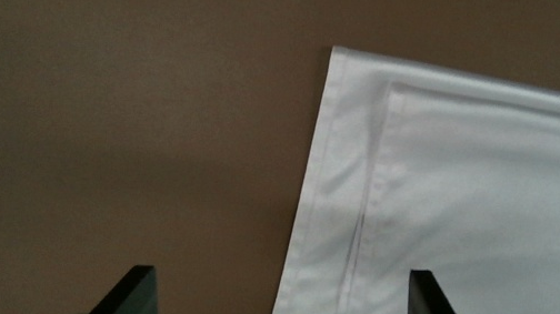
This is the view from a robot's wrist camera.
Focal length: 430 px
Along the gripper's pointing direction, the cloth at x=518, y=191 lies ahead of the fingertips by 13.7 centimetres.
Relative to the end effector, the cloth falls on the right.
